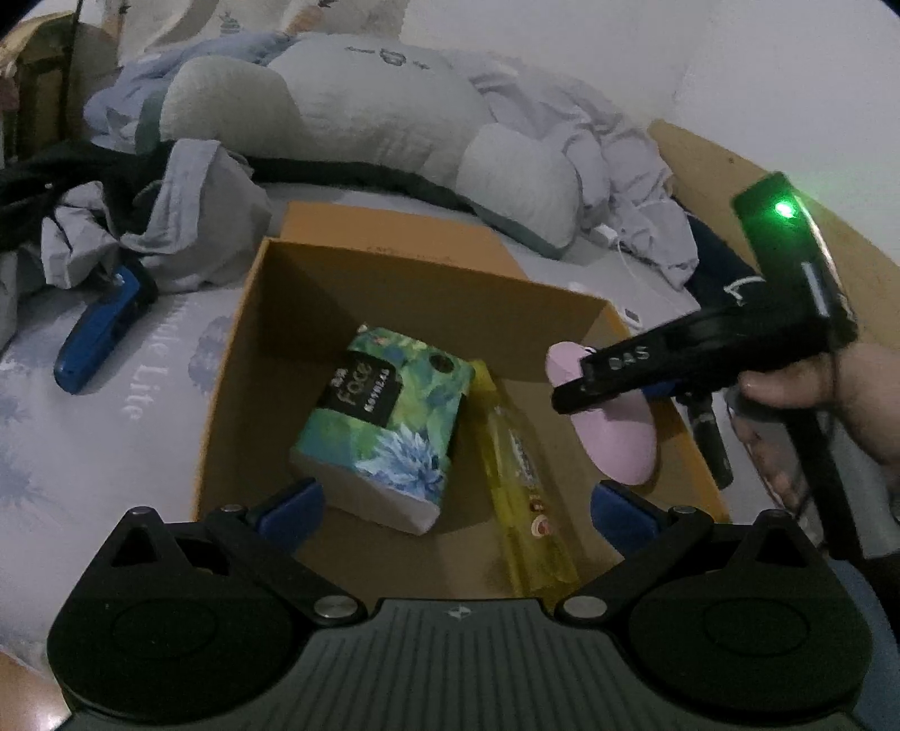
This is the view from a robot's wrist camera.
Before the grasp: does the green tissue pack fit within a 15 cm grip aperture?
yes
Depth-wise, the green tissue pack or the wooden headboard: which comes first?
the green tissue pack
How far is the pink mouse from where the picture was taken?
23.8 cm
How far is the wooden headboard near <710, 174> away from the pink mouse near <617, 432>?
132.8 cm
